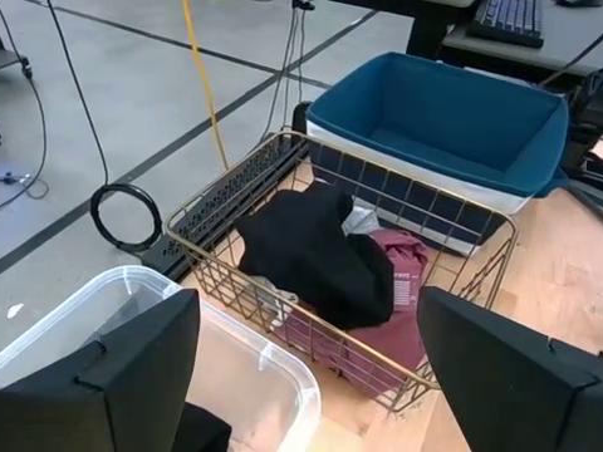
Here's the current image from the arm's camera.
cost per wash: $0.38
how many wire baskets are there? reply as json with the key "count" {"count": 1}
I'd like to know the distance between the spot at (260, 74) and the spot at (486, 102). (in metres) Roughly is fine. The distance is about 2.5 metres.
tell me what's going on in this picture a gripper hovers over a gold wire basket holding black and maroon fabric, with a clear plastic bin and a blue bin nearby.
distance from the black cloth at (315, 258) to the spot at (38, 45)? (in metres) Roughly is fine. Approximately 3.7 metres.
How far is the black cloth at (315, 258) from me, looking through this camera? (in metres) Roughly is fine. About 0.3 metres from the camera.
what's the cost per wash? the cost per wash is $0.38.
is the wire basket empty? no, it has fabric in it
